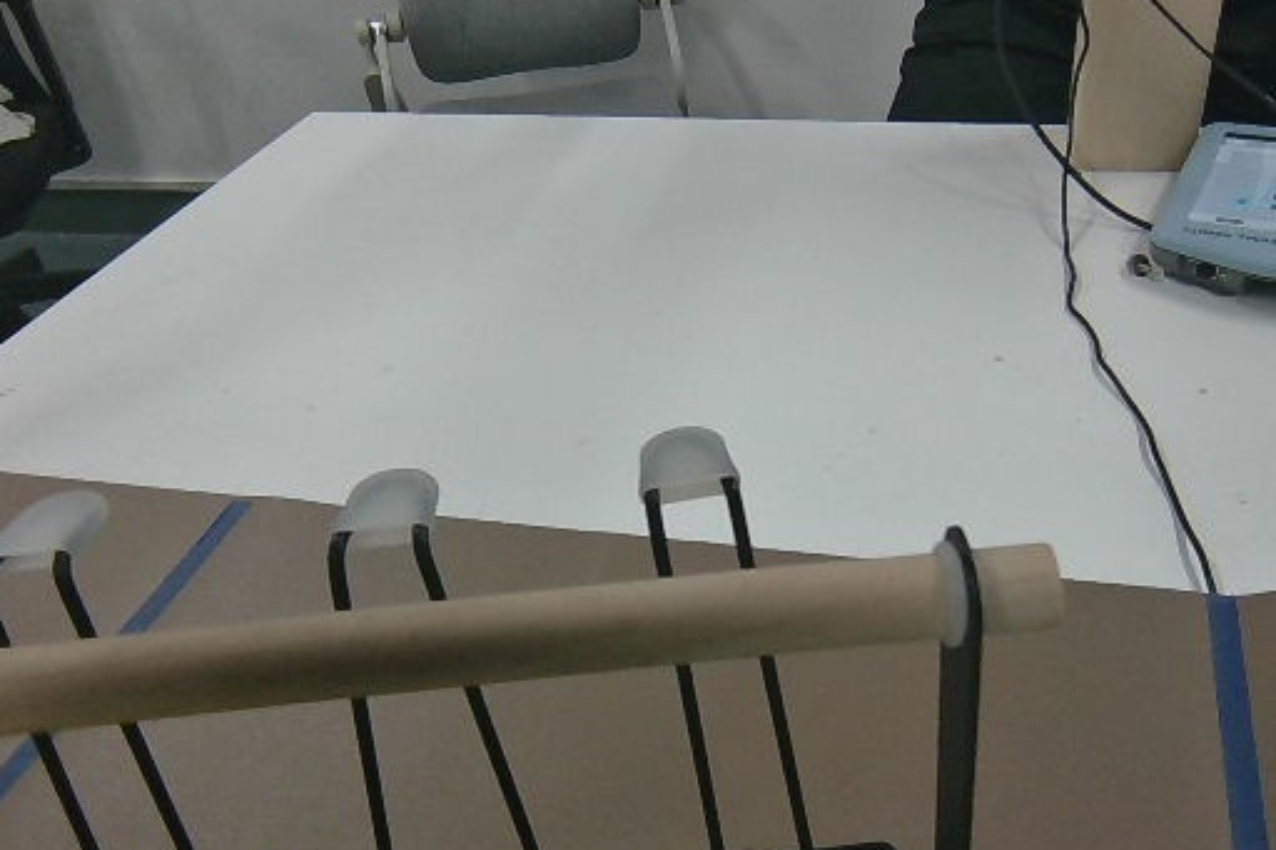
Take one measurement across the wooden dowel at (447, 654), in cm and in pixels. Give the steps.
Real size: about 1.3 cm
Opposite edges: (442, 602), (451, 686)
Size in the image = sqrt((451 - 442)^2 + (686 - 602)^2) = 84 px
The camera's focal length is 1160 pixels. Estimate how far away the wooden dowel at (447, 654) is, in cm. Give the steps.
Depth = focal length * real size / size in the image = 1160 * 1.3 / 84 = 18.0 cm
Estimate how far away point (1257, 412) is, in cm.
67.2
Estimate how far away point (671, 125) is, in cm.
108.1
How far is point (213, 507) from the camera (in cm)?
50.5
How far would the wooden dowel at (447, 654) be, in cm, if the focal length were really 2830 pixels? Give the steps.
Depth = focal length * real size / size in the image = 2830 * 1.3 / 84 = 43.8 cm
